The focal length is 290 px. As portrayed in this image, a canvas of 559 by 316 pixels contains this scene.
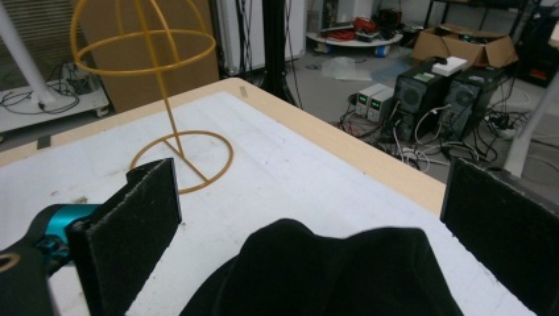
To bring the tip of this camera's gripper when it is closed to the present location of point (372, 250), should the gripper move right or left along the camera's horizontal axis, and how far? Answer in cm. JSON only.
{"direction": "right", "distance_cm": 3.7}

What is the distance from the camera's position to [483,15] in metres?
2.527

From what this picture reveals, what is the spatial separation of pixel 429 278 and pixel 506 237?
0.109m

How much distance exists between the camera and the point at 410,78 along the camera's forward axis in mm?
1428

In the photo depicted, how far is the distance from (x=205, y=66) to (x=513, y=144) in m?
1.907

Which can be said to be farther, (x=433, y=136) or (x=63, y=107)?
(x=63, y=107)

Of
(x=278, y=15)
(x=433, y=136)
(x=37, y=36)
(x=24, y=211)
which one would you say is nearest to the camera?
(x=24, y=211)

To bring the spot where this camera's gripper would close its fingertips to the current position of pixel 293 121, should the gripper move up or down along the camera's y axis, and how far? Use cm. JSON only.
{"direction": "up", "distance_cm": 7.8}

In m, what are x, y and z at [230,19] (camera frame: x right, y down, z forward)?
(-0.340, -0.955, 1.966)

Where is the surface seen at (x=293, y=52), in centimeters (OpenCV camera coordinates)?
(11.7, -89.0, 241.1)

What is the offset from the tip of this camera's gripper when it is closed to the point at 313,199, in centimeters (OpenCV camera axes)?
(3.6, 5.0, 27.5)

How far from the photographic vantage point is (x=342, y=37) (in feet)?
9.061

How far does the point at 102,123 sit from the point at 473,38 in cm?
261.1

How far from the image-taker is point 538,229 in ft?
0.199

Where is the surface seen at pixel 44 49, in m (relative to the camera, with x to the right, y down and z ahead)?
(-1.688, -0.777, 2.041)

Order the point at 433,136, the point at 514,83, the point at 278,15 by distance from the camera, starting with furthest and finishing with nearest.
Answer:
the point at 514,83 → the point at 433,136 → the point at 278,15

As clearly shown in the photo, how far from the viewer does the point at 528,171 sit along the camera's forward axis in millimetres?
1385

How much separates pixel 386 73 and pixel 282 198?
237.1cm

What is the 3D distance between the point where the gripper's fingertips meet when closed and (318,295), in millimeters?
49

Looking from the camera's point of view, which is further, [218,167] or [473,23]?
[473,23]

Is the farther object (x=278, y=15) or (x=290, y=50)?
(x=290, y=50)

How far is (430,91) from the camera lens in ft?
4.655

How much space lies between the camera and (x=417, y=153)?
1.520 m

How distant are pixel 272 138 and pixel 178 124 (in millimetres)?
190

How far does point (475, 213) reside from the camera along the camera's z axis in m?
0.077

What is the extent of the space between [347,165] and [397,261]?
0.977 feet

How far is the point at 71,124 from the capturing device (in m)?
1.777
